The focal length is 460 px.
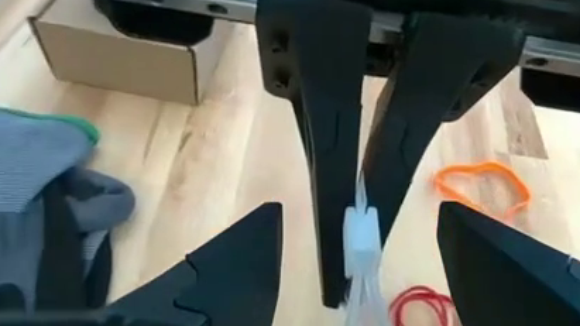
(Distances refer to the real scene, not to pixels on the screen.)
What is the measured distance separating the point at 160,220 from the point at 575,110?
0.717 feet

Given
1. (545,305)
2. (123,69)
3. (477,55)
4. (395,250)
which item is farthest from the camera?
(123,69)

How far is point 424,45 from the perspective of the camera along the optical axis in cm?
11.4

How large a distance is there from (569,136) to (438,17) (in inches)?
11.50

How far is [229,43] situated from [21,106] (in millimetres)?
153

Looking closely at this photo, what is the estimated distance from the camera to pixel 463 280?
9.0 centimetres

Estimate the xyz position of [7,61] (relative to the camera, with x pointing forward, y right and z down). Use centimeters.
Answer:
(33.6, -20.0, -7.3)

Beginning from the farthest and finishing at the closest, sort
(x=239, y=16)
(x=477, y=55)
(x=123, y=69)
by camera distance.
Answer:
(x=123, y=69)
(x=239, y=16)
(x=477, y=55)

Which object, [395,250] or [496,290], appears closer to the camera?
[496,290]

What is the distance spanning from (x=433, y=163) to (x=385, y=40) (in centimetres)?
19.6

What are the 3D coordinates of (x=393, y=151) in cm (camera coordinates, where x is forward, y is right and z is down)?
(11.8, 2.7, -0.3)

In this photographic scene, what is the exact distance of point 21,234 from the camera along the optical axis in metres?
0.245

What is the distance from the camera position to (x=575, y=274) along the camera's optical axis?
6.6cm

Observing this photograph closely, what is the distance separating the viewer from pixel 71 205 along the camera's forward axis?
10.10 inches

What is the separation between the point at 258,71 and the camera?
353mm

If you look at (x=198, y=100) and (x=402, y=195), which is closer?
(x=402, y=195)

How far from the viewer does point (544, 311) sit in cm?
6.3

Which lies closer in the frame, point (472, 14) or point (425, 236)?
point (472, 14)

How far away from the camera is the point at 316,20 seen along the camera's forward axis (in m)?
0.114

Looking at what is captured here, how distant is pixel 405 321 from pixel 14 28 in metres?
0.348

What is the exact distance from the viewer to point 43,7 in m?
0.297

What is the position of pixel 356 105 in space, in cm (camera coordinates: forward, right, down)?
(11.9, 1.8, -1.5)

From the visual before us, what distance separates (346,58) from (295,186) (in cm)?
18.2
